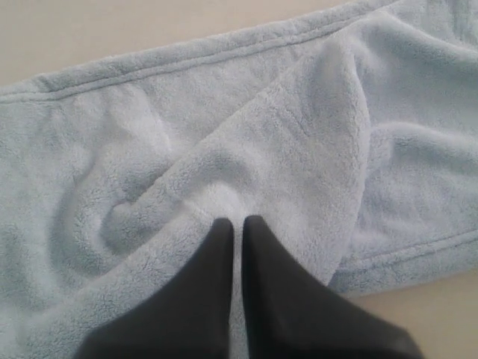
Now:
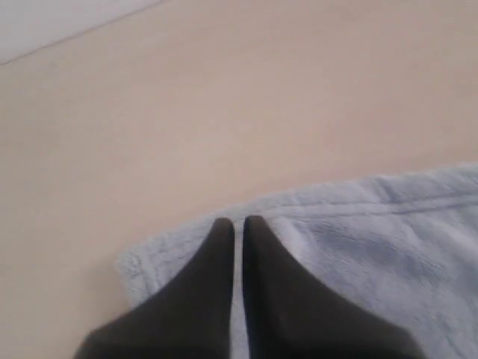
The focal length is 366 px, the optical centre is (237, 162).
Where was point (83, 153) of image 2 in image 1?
out of view
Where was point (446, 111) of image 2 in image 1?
[168, 22]
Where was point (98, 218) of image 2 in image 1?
out of view
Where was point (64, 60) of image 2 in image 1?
out of view
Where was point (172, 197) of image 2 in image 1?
out of view
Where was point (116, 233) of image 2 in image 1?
out of view
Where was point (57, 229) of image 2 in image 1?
out of view
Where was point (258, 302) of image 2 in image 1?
on the gripper
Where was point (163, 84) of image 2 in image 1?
out of view
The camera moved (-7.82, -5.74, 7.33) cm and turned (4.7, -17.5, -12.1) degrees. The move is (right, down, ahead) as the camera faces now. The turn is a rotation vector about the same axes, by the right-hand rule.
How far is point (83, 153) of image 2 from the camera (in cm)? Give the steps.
Match in image 1: out of view, so can't triangulate
Estimated depth ≈ 28.6 cm
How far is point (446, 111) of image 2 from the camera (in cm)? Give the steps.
Match in image 1: (168, 22)
Lens distortion: small
Corrected for the turn = (168, 22) rotated by (-4.7, 17.5, 12.1) degrees = (307, 56)
Shift in x = 307 - 446 = -139 px
Pixels from centre = 307 - 237 = 70 px
Depth = (focal length · move right - pixels from centre · move ahead) / shift = (366 · (-7.82) - 70 · 7.33) / (-139) = (-2862.12 - 513.1) / (-139) = -3375.22 / (-139) = 24.3 cm
